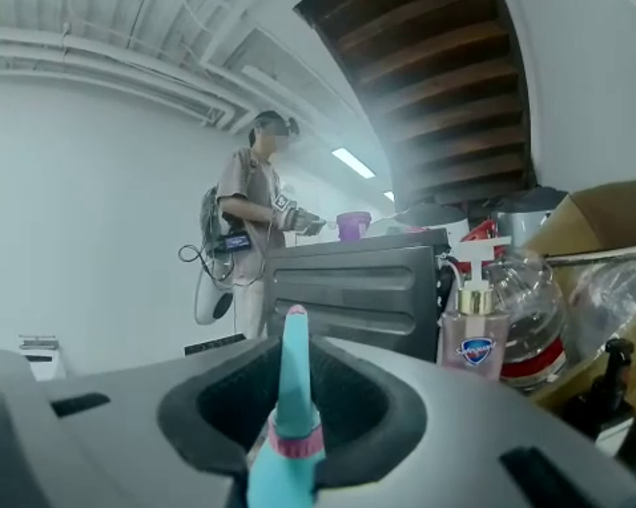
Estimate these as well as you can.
Could you tell me how far apart the surface at x=398, y=271 and the surface at x=316, y=331 really are? Use inches.
10.1 inches
Could you tell me how far apart the surface at x=129, y=193 and the surface at x=406, y=173 really are? Use inches.
94.3 inches
Could you tell me how far apart the surface at x=446, y=326 and the surface at x=252, y=331 really are? Use inches.
31.8 inches
Give me the depth of the surface at x=406, y=173. Use inches.
70.0 inches
